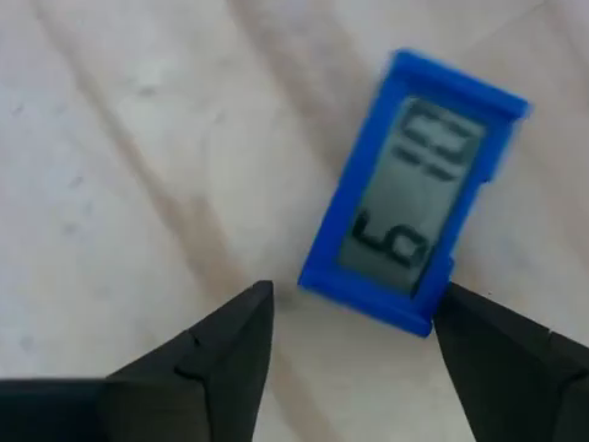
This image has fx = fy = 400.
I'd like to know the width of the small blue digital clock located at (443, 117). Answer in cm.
Side to side, the width of the small blue digital clock located at (443, 117) is about 3.0 centimetres.
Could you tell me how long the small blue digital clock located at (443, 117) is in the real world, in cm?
Judging from the image, the small blue digital clock located at (443, 117) is about 5.7 centimetres long.
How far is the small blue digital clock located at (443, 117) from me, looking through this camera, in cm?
Measured from the camera, the small blue digital clock located at (443, 117) is 9.2 centimetres away.
